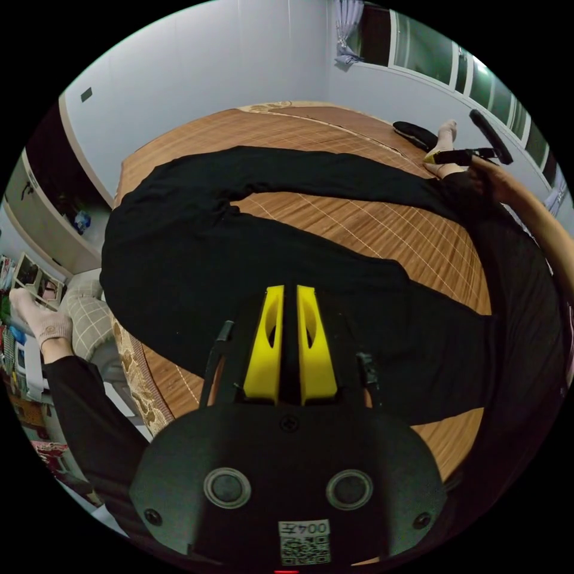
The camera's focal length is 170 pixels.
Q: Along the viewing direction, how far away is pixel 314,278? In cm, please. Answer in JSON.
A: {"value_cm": 22.8}
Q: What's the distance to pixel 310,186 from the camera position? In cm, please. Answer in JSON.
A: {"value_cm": 31.8}
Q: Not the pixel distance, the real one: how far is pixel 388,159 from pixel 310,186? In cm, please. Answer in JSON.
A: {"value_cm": 41.2}
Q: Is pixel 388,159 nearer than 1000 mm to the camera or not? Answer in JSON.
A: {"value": true}
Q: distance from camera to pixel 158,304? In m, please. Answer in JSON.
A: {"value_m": 0.210}
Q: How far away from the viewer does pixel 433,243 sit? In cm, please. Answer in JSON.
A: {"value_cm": 27.8}
